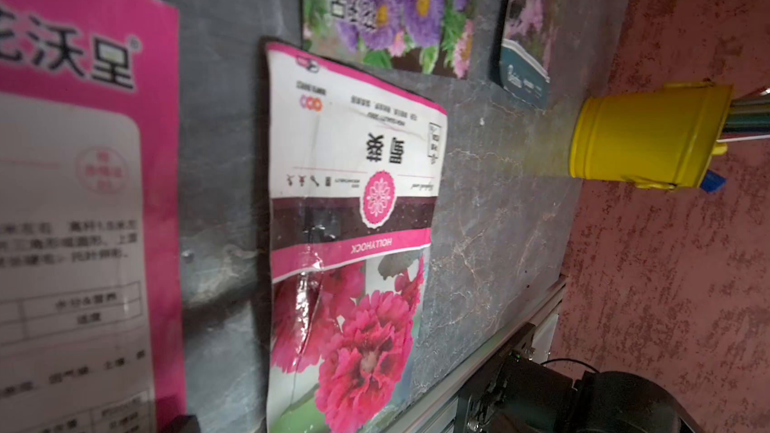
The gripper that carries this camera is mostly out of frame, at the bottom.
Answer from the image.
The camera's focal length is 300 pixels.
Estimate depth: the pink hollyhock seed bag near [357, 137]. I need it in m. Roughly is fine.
0.12
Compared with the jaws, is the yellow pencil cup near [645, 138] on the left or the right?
right
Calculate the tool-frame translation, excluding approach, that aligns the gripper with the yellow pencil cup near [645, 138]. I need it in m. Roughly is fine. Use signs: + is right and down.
[+0.32, -0.05]
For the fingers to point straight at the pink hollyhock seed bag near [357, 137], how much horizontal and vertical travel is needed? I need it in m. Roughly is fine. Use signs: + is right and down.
[+0.01, -0.07]
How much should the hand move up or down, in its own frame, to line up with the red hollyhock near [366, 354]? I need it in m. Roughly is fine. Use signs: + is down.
+0.03
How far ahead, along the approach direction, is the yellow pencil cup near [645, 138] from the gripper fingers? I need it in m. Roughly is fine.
0.28
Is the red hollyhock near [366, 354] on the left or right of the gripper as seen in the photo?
right
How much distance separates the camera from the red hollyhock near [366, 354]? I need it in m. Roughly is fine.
0.16
